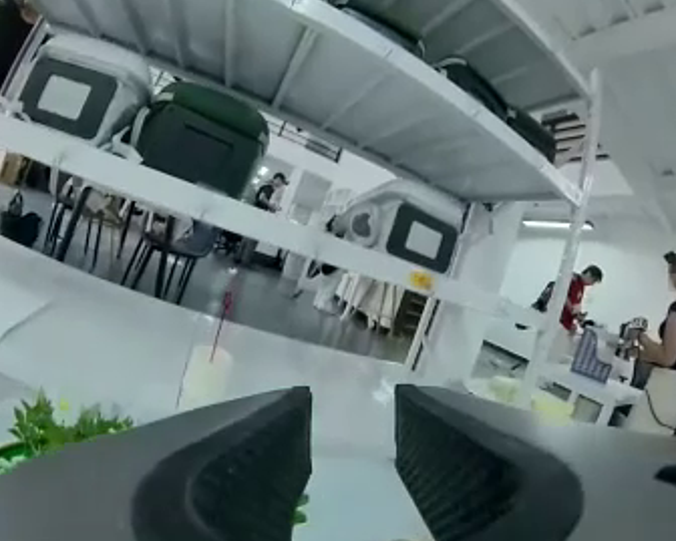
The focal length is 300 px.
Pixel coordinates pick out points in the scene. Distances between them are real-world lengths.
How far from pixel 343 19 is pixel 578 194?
0.917m

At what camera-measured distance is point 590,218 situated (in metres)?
3.699

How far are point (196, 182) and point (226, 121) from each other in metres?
0.156

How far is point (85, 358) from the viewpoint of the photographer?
51.0 cm

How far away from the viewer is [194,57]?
80.8cm

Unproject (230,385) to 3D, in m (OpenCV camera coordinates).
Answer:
(-0.257, 0.277, 0.699)

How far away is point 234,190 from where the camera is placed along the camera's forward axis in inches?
26.49

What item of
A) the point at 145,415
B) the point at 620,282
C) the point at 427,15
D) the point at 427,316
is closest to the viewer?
the point at 145,415

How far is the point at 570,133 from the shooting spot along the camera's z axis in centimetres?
314.8

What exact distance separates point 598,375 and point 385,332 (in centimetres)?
246.0

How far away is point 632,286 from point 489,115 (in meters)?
4.414

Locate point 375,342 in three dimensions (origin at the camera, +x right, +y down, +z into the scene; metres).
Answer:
(0.403, 0.802, 3.307)

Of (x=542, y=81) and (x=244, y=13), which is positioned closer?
(x=244, y=13)

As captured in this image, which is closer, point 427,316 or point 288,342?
point 288,342

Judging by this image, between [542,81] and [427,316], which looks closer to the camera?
[542,81]

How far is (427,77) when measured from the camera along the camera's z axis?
0.560 metres

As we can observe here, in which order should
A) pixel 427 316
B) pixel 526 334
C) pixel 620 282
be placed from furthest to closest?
pixel 526 334 → pixel 620 282 → pixel 427 316

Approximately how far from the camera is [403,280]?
2.062ft

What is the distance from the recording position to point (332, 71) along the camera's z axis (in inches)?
26.85

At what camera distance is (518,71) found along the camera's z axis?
0.892 meters

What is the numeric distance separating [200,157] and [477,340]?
1.397 m

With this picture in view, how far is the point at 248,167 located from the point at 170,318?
56.6 centimetres

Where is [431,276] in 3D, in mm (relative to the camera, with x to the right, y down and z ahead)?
(206, 16, 652)
